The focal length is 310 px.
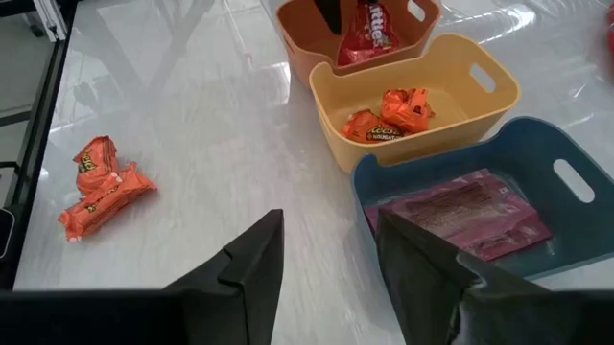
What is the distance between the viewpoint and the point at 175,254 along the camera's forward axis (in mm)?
246

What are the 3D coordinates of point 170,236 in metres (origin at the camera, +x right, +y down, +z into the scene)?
(-0.111, 0.052, 0.255)

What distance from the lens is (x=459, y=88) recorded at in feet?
0.977

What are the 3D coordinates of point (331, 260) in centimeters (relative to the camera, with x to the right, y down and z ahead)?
(1.9, 6.6, 23.5)

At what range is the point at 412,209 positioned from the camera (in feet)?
0.787

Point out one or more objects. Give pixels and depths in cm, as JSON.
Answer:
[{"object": "pink pack", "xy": [464, 216], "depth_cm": 23.1}]

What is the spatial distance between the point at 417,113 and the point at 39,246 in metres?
0.329

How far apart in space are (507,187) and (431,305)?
22.1 centimetres

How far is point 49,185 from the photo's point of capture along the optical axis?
292mm

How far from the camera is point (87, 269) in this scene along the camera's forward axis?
0.797ft

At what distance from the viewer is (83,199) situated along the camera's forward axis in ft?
0.840

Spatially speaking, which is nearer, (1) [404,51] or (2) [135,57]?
(1) [404,51]

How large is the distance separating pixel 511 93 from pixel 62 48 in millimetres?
534

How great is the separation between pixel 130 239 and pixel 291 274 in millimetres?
137

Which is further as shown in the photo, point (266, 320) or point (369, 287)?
point (369, 287)

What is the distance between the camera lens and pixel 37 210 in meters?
0.277

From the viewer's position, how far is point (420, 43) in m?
0.313

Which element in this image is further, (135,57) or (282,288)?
(135,57)
